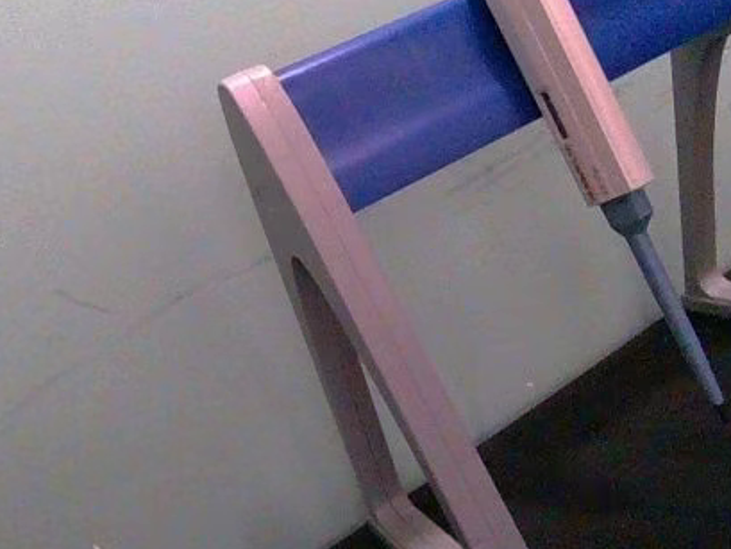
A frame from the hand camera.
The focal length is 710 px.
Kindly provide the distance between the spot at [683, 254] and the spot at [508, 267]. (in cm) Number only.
12.6

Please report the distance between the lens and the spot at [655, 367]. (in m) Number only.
0.483

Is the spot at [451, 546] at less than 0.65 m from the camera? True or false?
True

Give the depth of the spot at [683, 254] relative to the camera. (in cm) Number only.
50.1

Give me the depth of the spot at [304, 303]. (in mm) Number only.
337

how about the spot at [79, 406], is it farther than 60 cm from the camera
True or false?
False

